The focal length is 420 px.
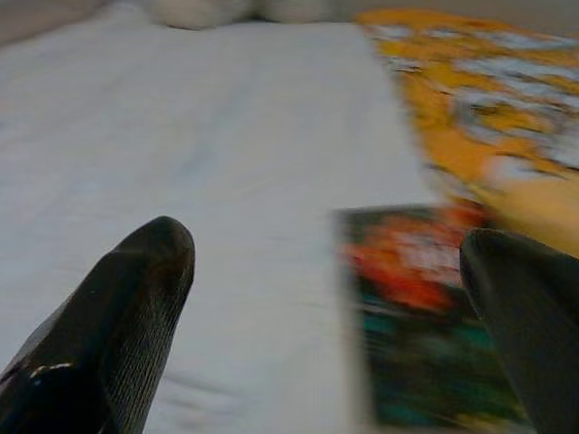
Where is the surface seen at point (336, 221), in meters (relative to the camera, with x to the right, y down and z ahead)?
(0.044, 0.005, 0.386)

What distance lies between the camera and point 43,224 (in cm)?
36.9

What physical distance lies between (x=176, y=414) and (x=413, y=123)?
455 mm

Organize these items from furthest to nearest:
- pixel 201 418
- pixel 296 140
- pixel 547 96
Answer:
pixel 547 96, pixel 296 140, pixel 201 418

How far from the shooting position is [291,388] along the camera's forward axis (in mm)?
263

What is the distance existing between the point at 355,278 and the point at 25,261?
0.258 m

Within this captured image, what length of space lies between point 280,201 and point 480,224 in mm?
187

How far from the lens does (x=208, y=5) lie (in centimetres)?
100.9

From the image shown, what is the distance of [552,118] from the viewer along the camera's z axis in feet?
1.889

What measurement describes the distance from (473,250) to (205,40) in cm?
92.8

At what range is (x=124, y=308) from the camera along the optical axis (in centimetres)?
6.5

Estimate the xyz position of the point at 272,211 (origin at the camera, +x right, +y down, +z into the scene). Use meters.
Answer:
(-0.016, -0.005, 0.398)

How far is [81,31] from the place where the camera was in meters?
0.944

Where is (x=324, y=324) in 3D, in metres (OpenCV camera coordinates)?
(0.025, 0.075, 0.295)

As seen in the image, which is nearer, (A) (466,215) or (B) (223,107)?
(A) (466,215)

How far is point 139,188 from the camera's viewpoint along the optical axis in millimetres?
423

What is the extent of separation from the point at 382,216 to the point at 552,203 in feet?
0.468

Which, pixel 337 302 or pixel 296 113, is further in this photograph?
pixel 296 113

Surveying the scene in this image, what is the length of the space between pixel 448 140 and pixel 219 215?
30.5 centimetres

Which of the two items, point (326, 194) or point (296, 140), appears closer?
point (326, 194)

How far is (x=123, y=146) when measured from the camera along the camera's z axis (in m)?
0.495

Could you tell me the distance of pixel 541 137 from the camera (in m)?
0.524

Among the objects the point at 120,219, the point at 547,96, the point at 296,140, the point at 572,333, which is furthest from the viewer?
the point at 547,96
